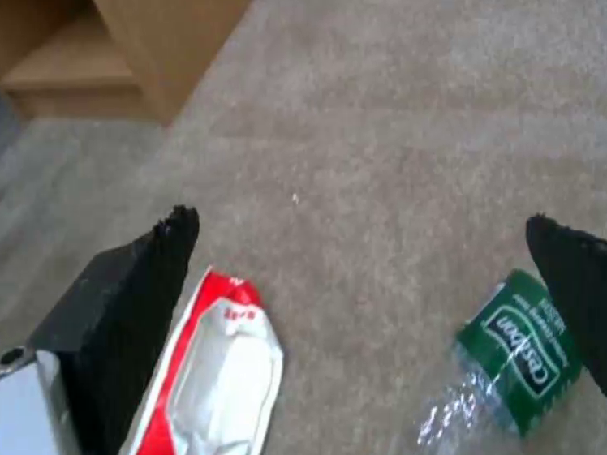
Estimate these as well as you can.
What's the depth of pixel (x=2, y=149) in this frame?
76.3 cm.

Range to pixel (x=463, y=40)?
That's 47.5 cm.

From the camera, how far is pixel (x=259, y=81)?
Approximately 58.6 cm.

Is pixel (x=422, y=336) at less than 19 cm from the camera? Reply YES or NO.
NO.

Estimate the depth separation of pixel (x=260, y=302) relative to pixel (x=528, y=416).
by 14.1 cm

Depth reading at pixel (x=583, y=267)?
I'd estimate 9.1 cm.

